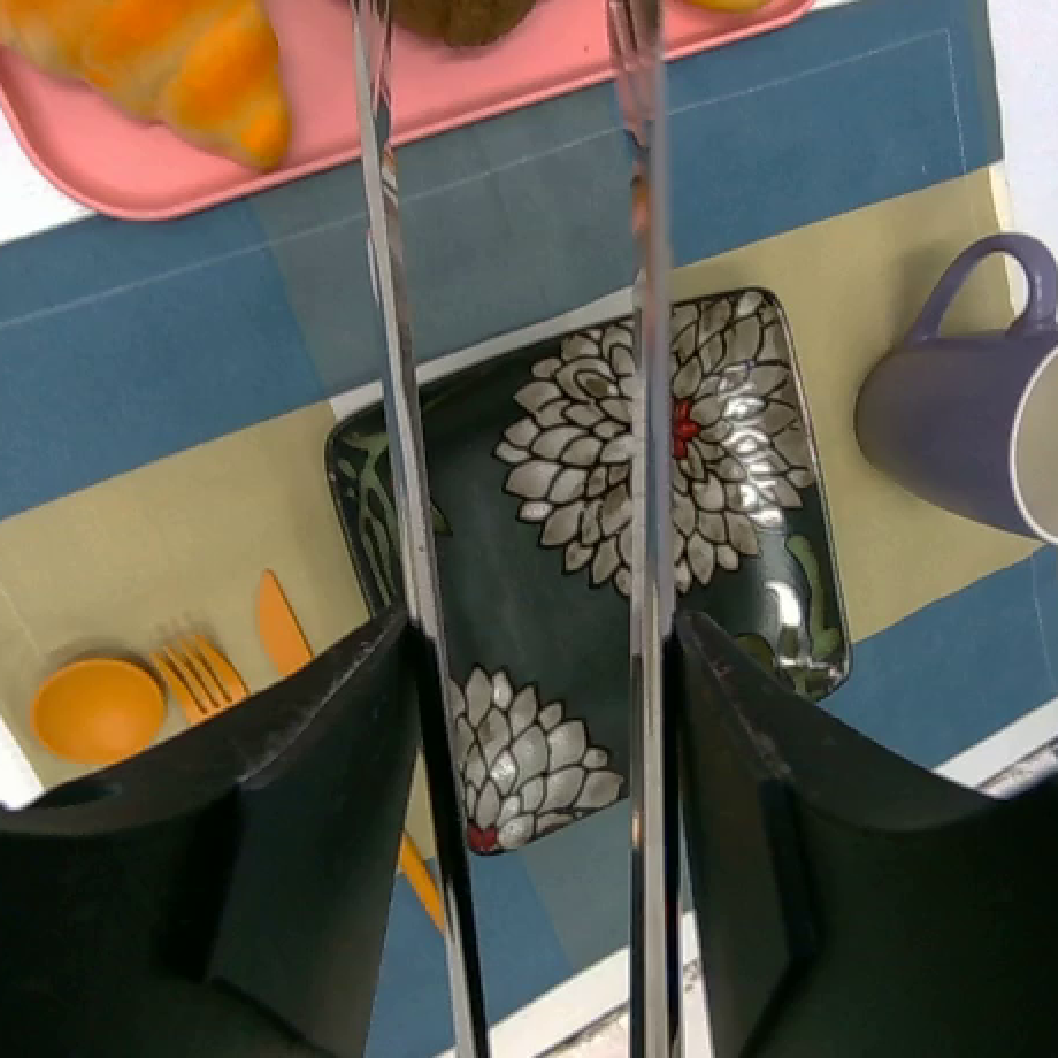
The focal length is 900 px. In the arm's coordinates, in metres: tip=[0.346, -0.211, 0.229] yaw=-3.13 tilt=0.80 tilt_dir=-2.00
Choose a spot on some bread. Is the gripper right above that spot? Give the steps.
Bread: pixel (169, 33)
Spot straight below the gripper: (351, 482)
Offset right in the image ≈ -0.050 m
Offset up in the image ≈ 0.134 m
Image right, in the arm's axes = (cos(yaw), sin(yaw)) = (cos(-3.13), sin(-3.13)) = (-1.000, -0.012)
Image up, in the arm's axes = (-sin(yaw), cos(yaw)) = (0.012, -1.000)
Move = offset right × image right + offset up × image up = -0.050 × (-1.000, -0.012) + 0.134 × (0.012, -1.000) = (0.052, -0.133) m
New position = tip + move = (0.346, -0.211) + (0.052, -0.133) = (0.398, -0.344) m
Distance to move = √(0.052² + (-0.133)²) = 0.143 m
Lined up (within 0.02 m)? 0.143 ≥ 0.02, so no
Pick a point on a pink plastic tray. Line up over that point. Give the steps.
Pink plastic tray: pixel (123, 166)
Spot straight below the gripper: (351, 482)
Offset right in the image ≈ -0.067 m
Offset up in the image ≈ 0.104 m
Image right, in the arm's axes = (cos(yaw), sin(yaw)) = (cos(-3.13), sin(-3.13)) = (-1.000, -0.012)
Image up, in the arm's axes = (-sin(yaw), cos(yaw)) = (0.012, -1.000)
Move = offset right × image right + offset up × image up = -0.067 × (-1.000, -0.012) + 0.104 × (0.012, -1.000) = (0.068, -0.103) m
New position = tip + move = (0.346, -0.211) + (0.068, -0.103) = (0.414, -0.314) m
Distance to move = √(0.068² + (-0.103)²) = 0.123 m
Already lined up (within 0.02 m)? 0.123 ≥ 0.02, so no
